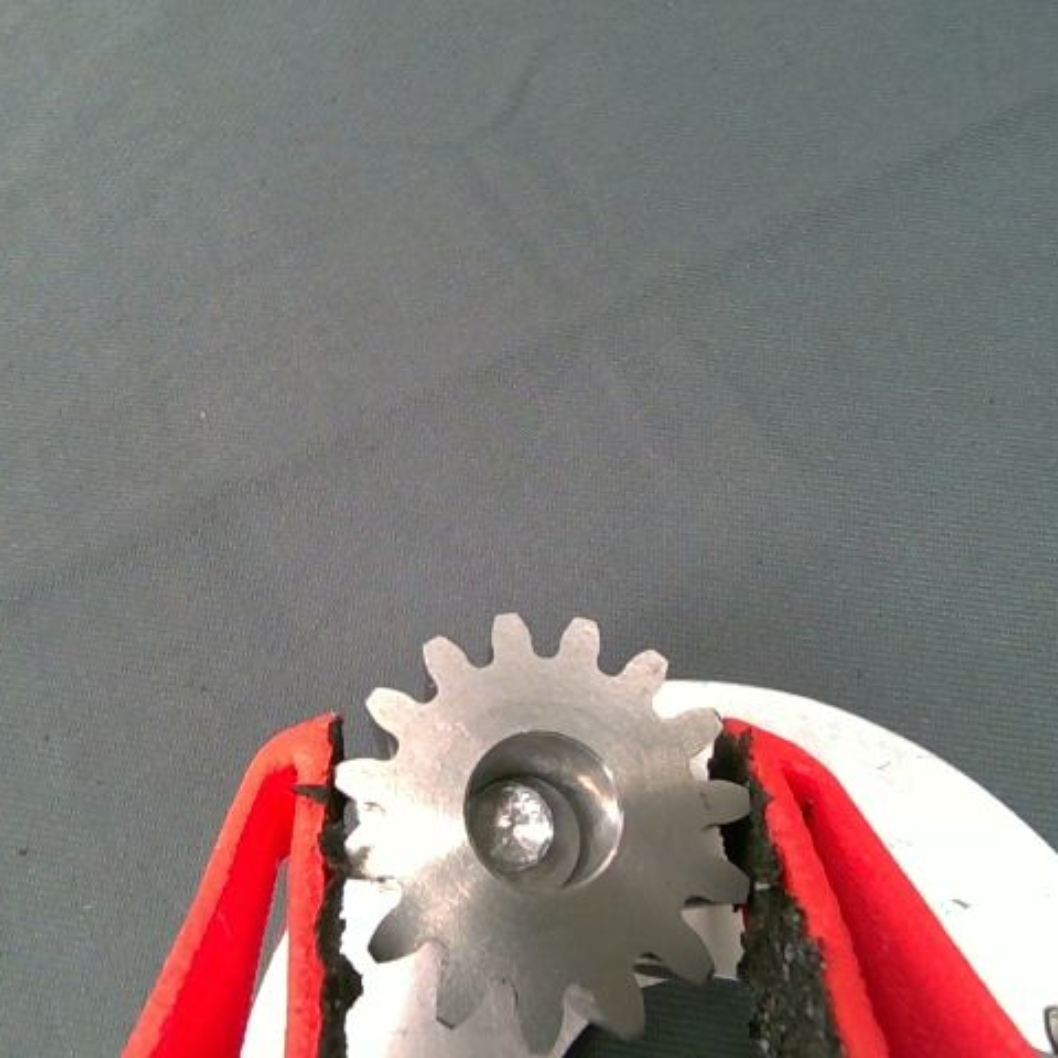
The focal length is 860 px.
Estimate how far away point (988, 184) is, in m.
0.179
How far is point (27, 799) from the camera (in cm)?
14.5
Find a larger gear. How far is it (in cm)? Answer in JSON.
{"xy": [527, 732], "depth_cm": 8.3}
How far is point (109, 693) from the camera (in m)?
0.151
